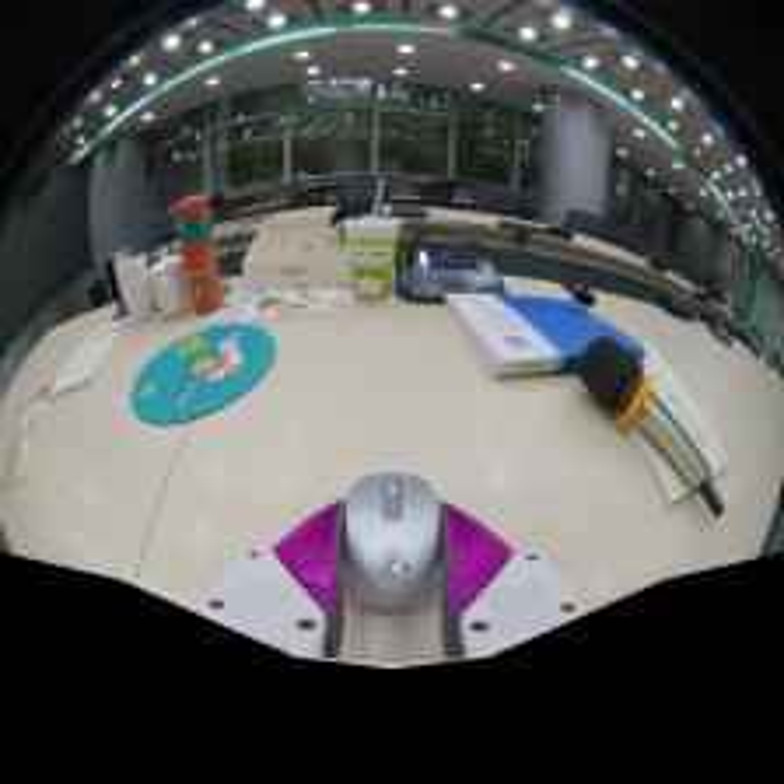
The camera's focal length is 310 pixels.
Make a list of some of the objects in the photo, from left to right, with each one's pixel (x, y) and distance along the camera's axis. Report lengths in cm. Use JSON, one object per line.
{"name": "white mug", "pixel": [166, 278], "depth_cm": 40.9}
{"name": "red bottle", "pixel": [194, 225], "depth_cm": 37.5}
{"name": "teal round mouse pad", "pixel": [208, 369], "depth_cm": 33.6}
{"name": "colorful sticker sheet", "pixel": [295, 302], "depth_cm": 49.5}
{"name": "beige box", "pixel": [295, 250], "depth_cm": 55.2}
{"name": "green and white cup", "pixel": [369, 243], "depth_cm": 40.8}
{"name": "black conference phone", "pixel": [425, 274], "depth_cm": 51.3}
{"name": "blue and white book", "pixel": [516, 334], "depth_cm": 37.4}

